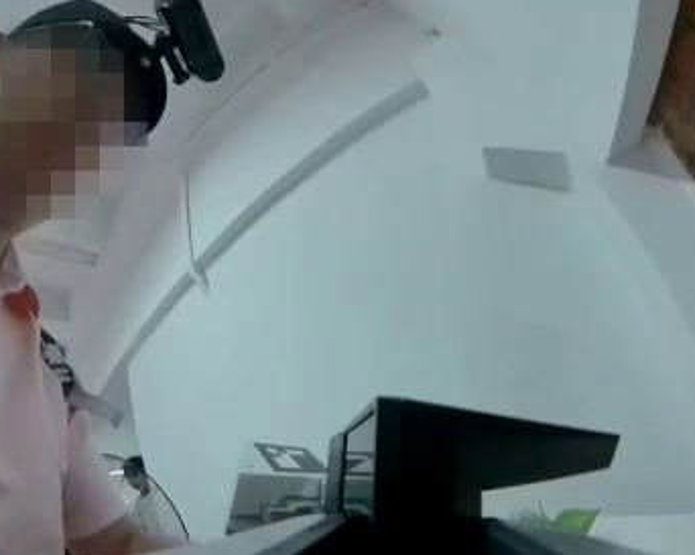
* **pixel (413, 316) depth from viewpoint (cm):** 83.8
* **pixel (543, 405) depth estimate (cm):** 57.7
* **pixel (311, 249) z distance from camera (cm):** 112.6
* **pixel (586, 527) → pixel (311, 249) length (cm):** 108.0
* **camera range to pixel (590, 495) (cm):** 43.2
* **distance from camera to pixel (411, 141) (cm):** 104.6
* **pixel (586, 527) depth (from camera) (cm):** 25.0
